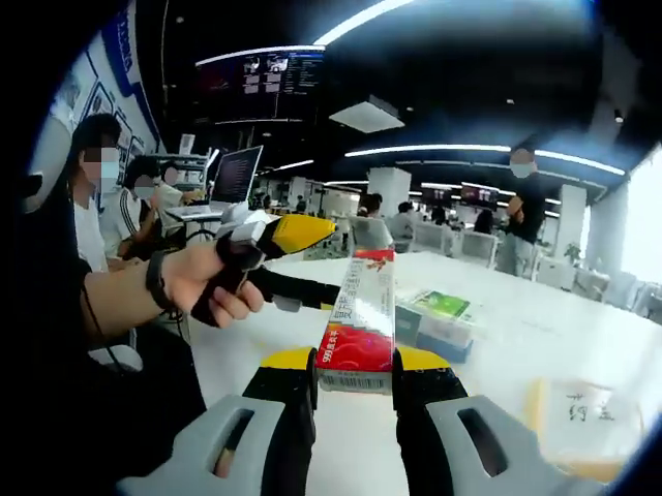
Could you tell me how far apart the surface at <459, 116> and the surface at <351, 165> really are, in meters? 2.93
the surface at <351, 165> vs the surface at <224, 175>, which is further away surface at <351, 165>
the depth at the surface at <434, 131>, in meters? 3.39
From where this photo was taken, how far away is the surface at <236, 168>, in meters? 0.73
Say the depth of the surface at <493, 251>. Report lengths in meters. 2.02
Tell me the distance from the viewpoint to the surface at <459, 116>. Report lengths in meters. 2.68
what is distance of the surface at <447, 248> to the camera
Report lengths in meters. 2.63
